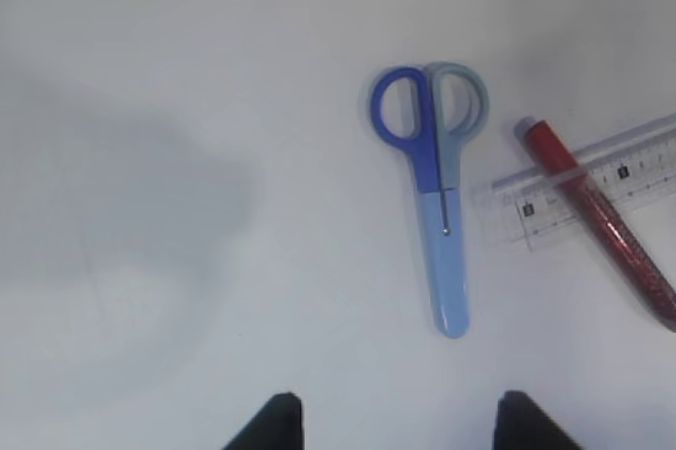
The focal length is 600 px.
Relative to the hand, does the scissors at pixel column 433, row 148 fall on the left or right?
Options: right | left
right
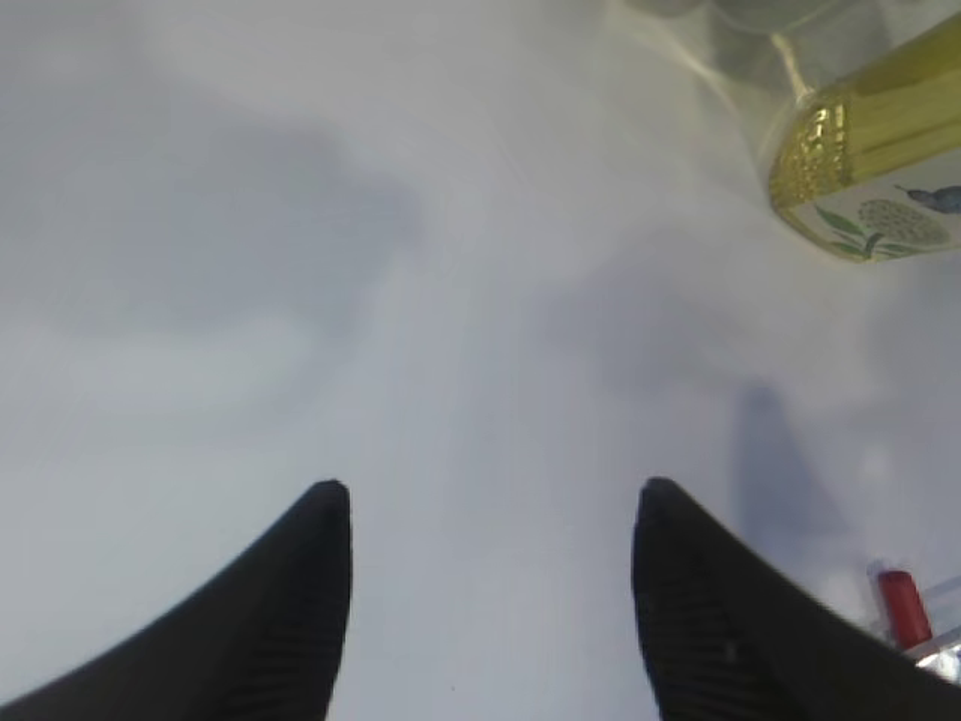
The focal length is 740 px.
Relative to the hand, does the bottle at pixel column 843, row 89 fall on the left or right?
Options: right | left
right
